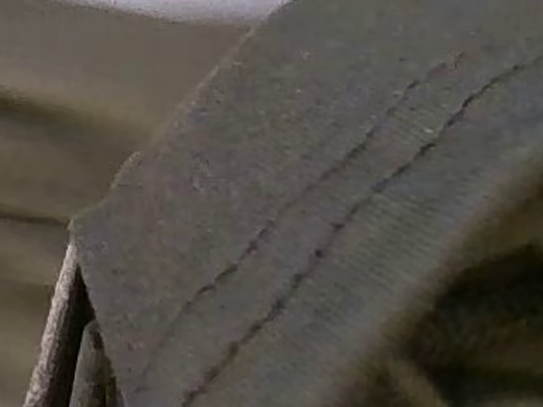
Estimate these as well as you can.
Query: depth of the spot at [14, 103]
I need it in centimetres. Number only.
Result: 26.1
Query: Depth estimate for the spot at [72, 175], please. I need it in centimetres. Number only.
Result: 26.2
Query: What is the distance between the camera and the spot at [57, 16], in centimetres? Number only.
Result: 26.8
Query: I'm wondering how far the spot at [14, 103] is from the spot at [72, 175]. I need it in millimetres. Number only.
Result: 27
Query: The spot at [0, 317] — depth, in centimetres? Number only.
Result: 28.7
